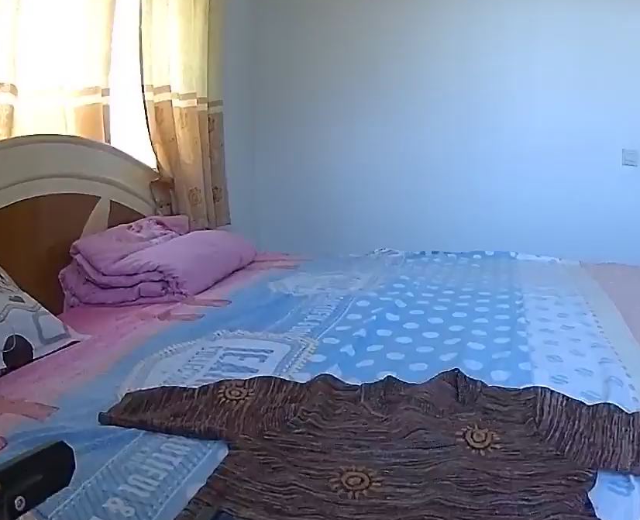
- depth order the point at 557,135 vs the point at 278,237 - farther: the point at 278,237
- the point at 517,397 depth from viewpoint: 1.8ft
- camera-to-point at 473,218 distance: 7.9ft
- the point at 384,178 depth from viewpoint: 8.3ft
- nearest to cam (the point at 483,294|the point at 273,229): the point at 483,294
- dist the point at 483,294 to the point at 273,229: 6.1ft
